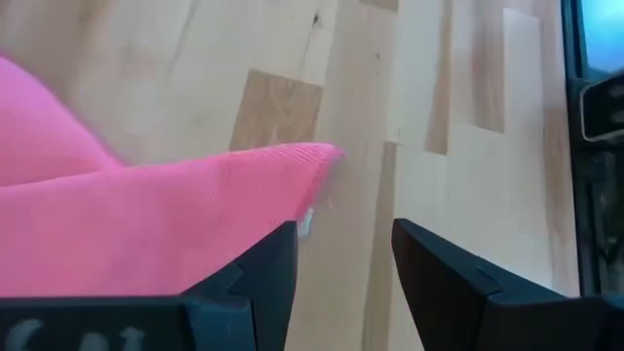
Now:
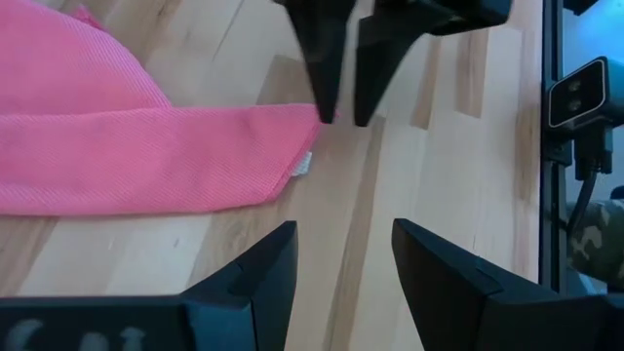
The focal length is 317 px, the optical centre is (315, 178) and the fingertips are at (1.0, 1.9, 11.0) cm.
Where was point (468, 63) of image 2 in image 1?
[484, 65]
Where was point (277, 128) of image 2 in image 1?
[267, 181]
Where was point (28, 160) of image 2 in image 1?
out of view
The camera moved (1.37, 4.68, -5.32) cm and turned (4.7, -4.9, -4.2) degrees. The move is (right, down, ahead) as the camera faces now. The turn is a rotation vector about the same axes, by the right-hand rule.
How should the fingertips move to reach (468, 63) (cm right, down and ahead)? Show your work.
Same point in image 1: (484, 65)
Lens distortion: small
Without the rotation = (484, 65) rotated by (-4.7, 4.9, 4.2) degrees = (523, 102)
Shift in x = 523 − 468 = 55 px
Pixels from centre = 523 − 315 = 208 px
Depth = (focal length × move right − pixels from centre × move ahead) / shift = (317 × 1.37 − 208 × (-5.32)) / 55 = (434.29 − (-1106.56)) / 55 = 1540.85 / 55 = 28.0 cm
Right of the camera ≈ 13.7 cm
Down from the camera ≈ -10.3 cm
From the fingertips = (right, down, depth) − fingertips = (13.7, -10.3, 28.0) − (1.0, 1.9, 11.0) = (12.7, -12.2, 17.0) cm
If I closed now, would that point be between the fingertips? no
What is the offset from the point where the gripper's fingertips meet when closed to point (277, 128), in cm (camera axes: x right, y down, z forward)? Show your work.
Same point in image 1: (267, 181)
Lens distortion: small
Without the rotation = (267, 181) rotated by (-4.7, 4.9, 4.2) degrees = (293, 204)
Shift in y = 204 − 128 = 76 px
Pixels from centre = 204 − 178 = 26 px
Depth = (focal length × move down − pixels from centre × move ahead) / shift = (317 × 4.68 − 26 × (-5.32)) / 76 = (1483.56 − (-138.32)) / 76 = 1621.88 / 76 = 21.3 cm
Right of the camera = (x − centre x) × depth / focal length = (277 − 315) × 21.3 / 317 = -2.6 cm
Down from the camera = (y − centre y) × depth / focal length = (128 − 178) × 21.3 / 317 = -3.4 cm
From the fingertips = (right, down, depth) − fingertips = (-2.6, -3.4, 21.3) − (1.0, 1.9, 11.0) = (-3.6, -5.3, 10.3) cm
If I closed now, would that point be between the fingertips? no
